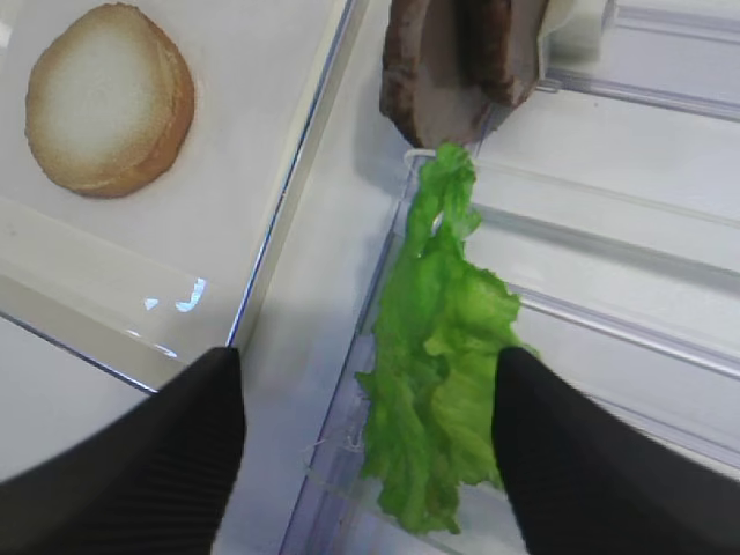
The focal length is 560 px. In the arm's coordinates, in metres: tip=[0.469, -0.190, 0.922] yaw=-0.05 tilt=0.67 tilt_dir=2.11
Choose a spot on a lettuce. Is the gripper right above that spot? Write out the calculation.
Lettuce: pixel (446, 348)
Going straight down, the gripper lands at: (427, 402)
Offset right in the image ≈ 0.008 m
Offset up in the image ≈ 0.014 m
Image right, in the arm's axes = (cos(yaw), sin(yaw)) = (cos(-0.05), sin(-0.05)) = (0.999, -0.050)
Image up, in the arm's axes = (-sin(yaw), cos(yaw)) = (0.050, 0.999)
Move = offset right × image right + offset up × image up = 0.008 × (0.999, -0.050) + 0.014 × (0.050, 0.999) = (0.009, 0.014) m
Target = tip + move = (0.469, -0.190) + (0.009, 0.014) = (0.478, -0.176) m
Distance to move = √(0.009² + 0.014²) = 0.017 m
Lined up (within 0.02 m)? 0.017 < 0.02, so yes
